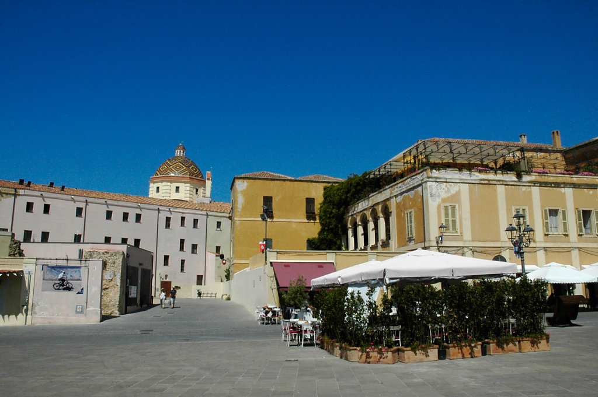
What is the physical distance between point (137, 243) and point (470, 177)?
36.0 meters

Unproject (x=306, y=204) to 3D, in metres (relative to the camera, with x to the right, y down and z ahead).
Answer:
(0.69, 0.51, 42.19)

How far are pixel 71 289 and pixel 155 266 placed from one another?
2834 centimetres

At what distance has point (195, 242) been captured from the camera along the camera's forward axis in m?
54.3

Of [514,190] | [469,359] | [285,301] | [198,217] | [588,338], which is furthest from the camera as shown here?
[198,217]

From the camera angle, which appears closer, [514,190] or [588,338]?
[588,338]

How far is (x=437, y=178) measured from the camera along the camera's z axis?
87.4 feet

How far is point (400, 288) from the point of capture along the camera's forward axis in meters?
10.8

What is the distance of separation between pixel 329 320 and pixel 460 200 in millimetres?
17384

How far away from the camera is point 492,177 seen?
27.7m

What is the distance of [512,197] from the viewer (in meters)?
27.8

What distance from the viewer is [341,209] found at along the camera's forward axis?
38.2m

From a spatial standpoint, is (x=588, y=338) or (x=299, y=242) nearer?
(x=588, y=338)

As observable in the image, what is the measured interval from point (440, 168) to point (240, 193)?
63.2ft

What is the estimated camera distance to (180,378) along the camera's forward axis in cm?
875

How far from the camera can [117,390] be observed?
25.4ft

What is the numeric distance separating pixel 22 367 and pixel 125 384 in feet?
11.4

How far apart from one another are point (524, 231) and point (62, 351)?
16854 millimetres

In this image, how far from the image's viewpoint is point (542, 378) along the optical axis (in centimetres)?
778

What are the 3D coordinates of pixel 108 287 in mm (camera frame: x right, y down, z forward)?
(-10618, 4958, 26781)

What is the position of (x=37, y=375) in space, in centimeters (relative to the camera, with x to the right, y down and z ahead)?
(-499, 338, 913)

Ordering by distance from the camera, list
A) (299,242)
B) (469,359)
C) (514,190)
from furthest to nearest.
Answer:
(299,242)
(514,190)
(469,359)

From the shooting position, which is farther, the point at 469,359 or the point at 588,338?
the point at 588,338
